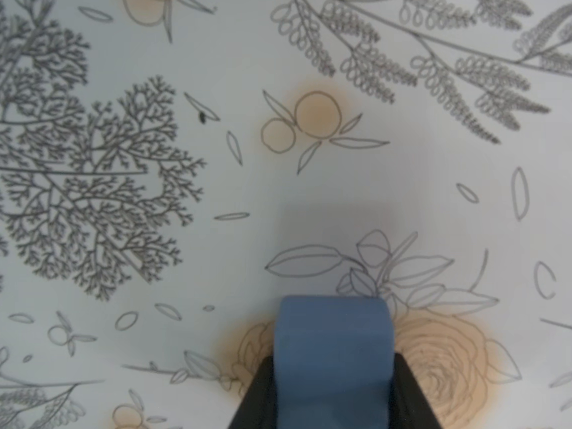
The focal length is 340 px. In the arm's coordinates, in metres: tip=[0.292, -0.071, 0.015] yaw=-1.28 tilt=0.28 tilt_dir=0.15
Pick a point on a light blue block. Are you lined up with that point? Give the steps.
Light blue block: pixel (333, 375)
Where the gripper would land: (327, 371)
Offset right in the picture ≈ 0.001 m
Offset up in the picture ≈ 0.010 m
Picture right, in the arm's axes = (cos(yaw), sin(yaw)) = (cos(-1.28), sin(-1.28)) = (0.287, -0.958)
Picture up, in the arm's axes = (-sin(yaw), cos(yaw)) = (0.958, 0.287)
Move = offset right × picture right + offset up × picture up = 0.001 × (0.287, -0.958) + 0.010 × (0.958, 0.287) = (0.010, 0.002) m
Target = tip + move = (0.292, -0.071) + (0.010, 0.002) = (0.302, -0.069) m
Distance to move = √(0.010² + 0.002²) = 0.010 m
Lined up (within 0.02 m)? 0.010 < 0.02, so yes
